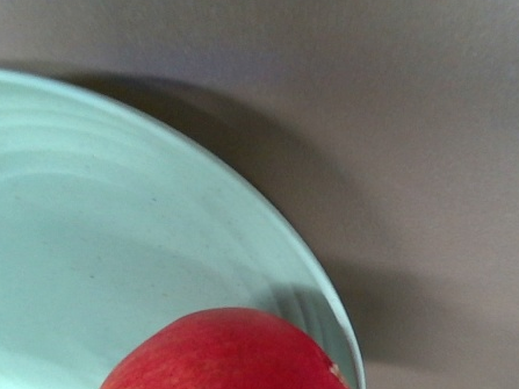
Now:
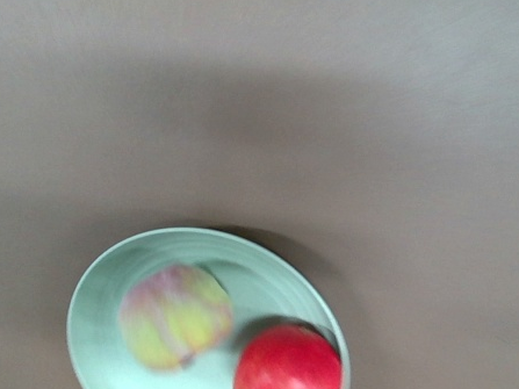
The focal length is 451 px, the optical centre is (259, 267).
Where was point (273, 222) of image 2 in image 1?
[176, 55]
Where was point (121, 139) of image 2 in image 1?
out of view
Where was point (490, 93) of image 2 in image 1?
out of view
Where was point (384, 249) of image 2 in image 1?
[458, 111]
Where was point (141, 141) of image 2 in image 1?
out of view
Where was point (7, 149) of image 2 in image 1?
out of view
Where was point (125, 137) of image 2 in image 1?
out of view
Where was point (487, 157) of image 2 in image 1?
out of view
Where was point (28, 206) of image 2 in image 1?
out of view
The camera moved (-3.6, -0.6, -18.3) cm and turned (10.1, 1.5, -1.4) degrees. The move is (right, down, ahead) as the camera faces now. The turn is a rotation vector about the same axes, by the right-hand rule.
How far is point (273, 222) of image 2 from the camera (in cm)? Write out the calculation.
Same point in image 1: (176, 55)
Lens distortion: small
Corrected for the turn = (176, 55) rotated by (-10.1, -1.5, 1.4) degrees = (173, 143)
Shift in x = 173 - 273 = -100 px
Pixels from centre = 173 - 259 = -86 px
Depth = (focal length × move right - pixels from centre × move ahead) / shift = (451 × (-3.6) - (-86) × (-18.3)) / (-100) = (-1623.6 - 1573.8) / (-100) = -3197.4 / (-100) = 32.0 cm
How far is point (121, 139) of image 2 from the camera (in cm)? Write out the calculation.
Same point in image 1: out of view, so can't triangulate
Depth ≈ 31.7 cm
